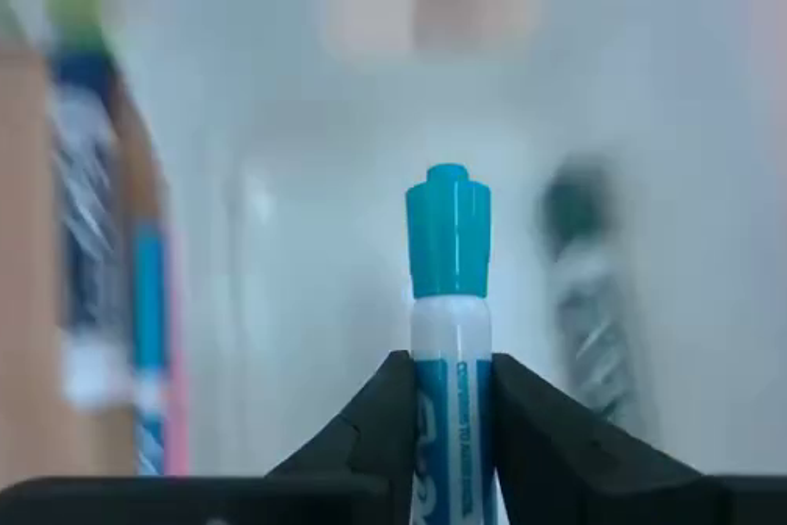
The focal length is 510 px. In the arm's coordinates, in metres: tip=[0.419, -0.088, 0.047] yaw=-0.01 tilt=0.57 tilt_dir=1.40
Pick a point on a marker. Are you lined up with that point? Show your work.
Marker: at (448, 338)
Going straight down, the gripper lands at: (451, 369)
Error right in the picture: about -0.005 m
Error up in the picture: about 0.005 m
Picture right, in the arm's axes = (cos(yaw), sin(yaw)) = (cos(-0.01), sin(-0.01)) = (1.000, -0.010)
Picture up, in the arm's axes = (-sin(yaw), cos(yaw)) = (0.010, 1.000)
Move = error right * picture right + error up * picture up = -0.005 * (1.000, -0.010) + 0.005 * (0.010, 1.000) = (-0.005, 0.005) m
Goal = tip + move = (0.419, -0.088) + (-0.005, 0.005) = (0.414, -0.083) m
Distance to move = sqrt((-0.005)^2 + 0.005^2) = 0.007 m
Lined up (within 0.02 m)? 0.007 < 0.02, so yes
